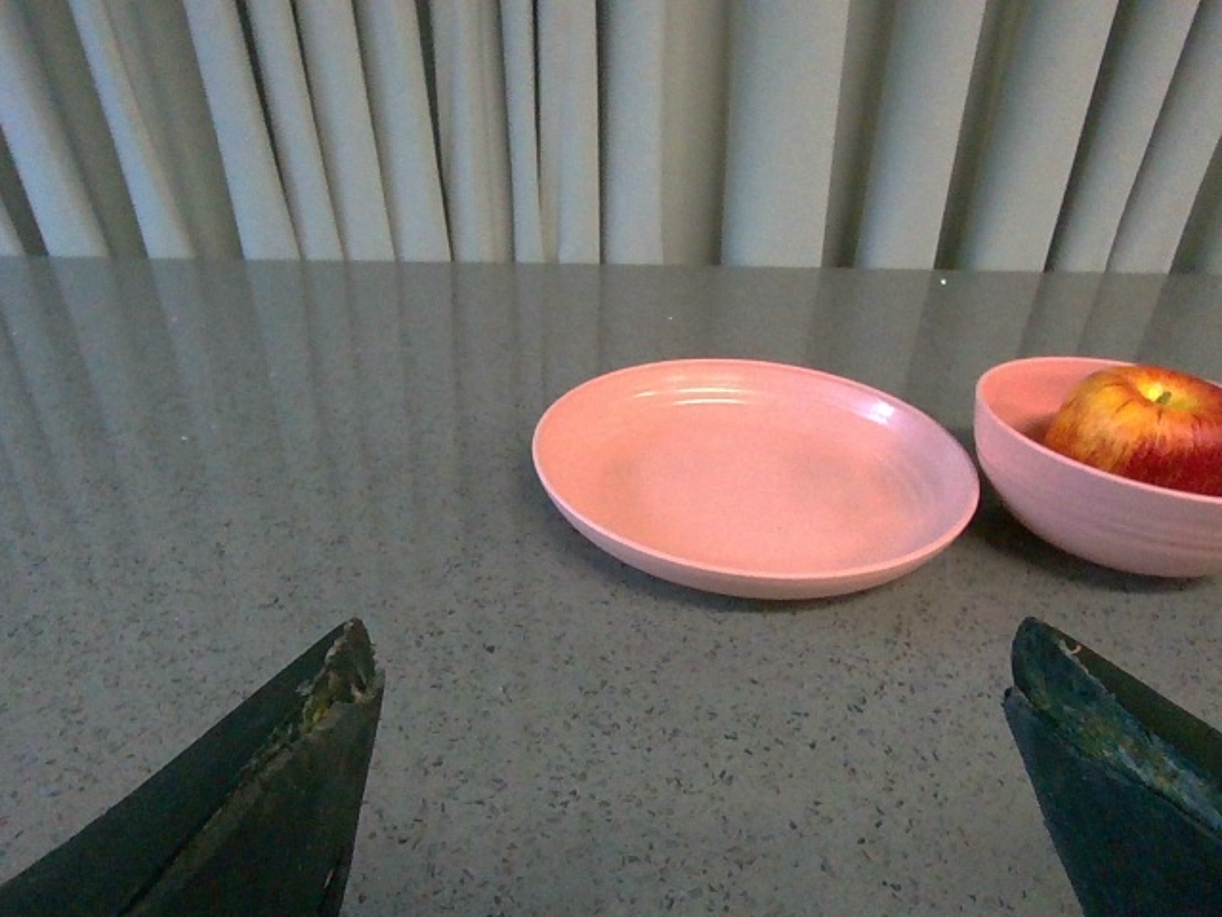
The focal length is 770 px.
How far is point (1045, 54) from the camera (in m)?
0.616
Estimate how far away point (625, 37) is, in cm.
61.1
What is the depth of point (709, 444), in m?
0.388
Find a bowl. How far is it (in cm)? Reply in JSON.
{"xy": [1098, 512], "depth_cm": 27.4}
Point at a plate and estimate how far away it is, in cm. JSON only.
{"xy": [755, 480], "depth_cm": 36.2}
